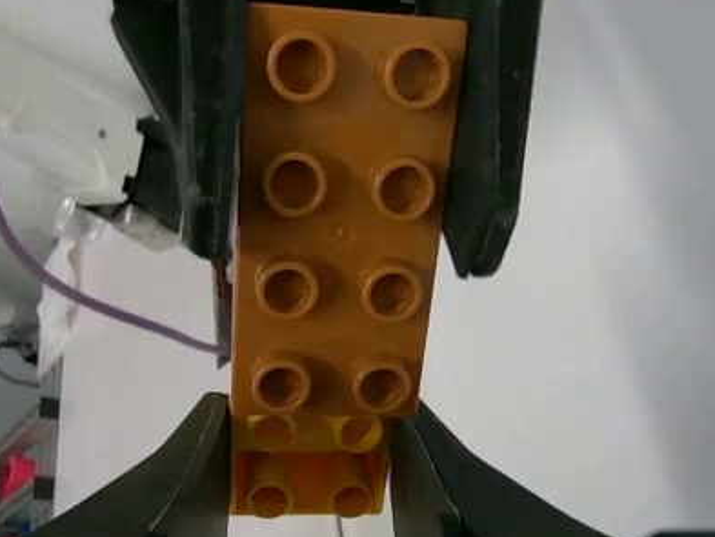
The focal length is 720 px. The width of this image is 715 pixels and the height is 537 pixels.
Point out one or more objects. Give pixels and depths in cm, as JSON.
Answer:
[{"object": "orange brick", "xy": [350, 208], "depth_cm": 11.4}]

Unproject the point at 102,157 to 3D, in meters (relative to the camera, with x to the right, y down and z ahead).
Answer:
(-0.174, -0.076, 0.485)

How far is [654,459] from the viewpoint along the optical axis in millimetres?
329

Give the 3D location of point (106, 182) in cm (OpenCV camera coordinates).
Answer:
(-17.5, -5.9, 49.5)

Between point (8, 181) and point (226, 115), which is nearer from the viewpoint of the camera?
point (226, 115)

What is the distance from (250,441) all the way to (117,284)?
0.80 metres

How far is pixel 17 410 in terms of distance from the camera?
1.77 meters

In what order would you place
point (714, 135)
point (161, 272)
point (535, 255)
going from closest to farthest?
point (714, 135) → point (535, 255) → point (161, 272)

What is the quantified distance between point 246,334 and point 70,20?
2.770 ft

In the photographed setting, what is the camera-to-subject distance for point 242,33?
0.317 ft

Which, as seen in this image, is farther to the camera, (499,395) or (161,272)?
(161,272)

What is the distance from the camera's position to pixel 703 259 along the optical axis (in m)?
0.34

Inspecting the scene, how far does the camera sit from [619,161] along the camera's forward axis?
1.277 feet

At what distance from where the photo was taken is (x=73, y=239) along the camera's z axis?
1.00 m

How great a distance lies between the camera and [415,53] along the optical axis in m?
0.11

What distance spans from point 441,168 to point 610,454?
0.911 ft

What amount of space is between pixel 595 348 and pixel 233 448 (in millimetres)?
279

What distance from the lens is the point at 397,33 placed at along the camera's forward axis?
10.6 cm
